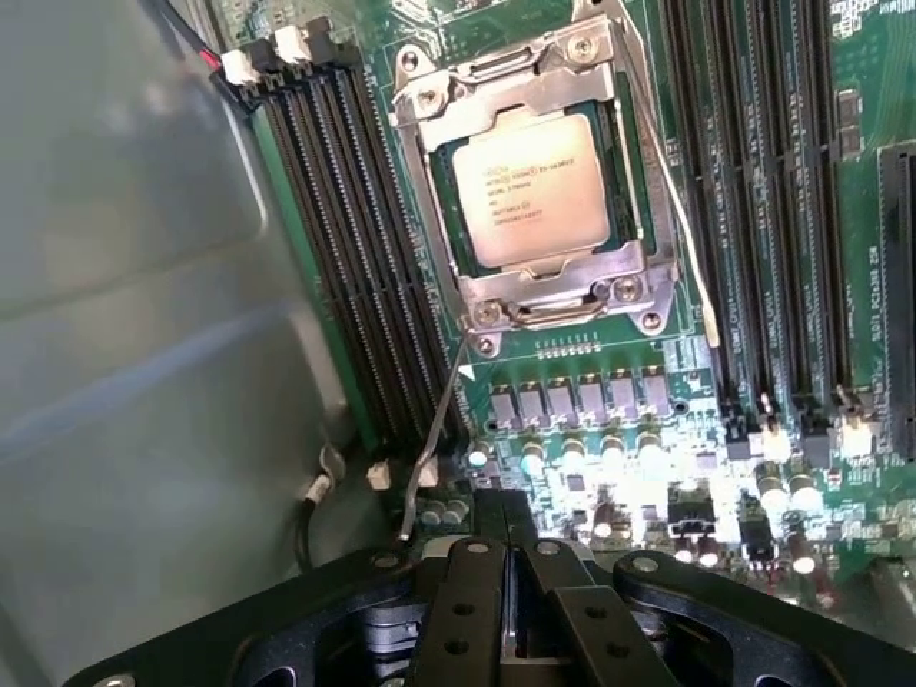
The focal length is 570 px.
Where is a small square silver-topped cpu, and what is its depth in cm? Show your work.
Position in the image: (530, 179)
Endpoints: (463, 206), (601, 176)
Apparent size = √((601 - 463)² + (206 - 176)²) = 141 px
Real size ≈ 4.3 cm
Distance = focal length · real size / apparent size = 570 · 4.3 / 141 = 17.4 cm
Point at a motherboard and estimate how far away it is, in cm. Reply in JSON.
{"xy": [631, 213], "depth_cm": 16.8}
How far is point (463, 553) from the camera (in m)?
0.106
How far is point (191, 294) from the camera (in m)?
0.166
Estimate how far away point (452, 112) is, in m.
0.168
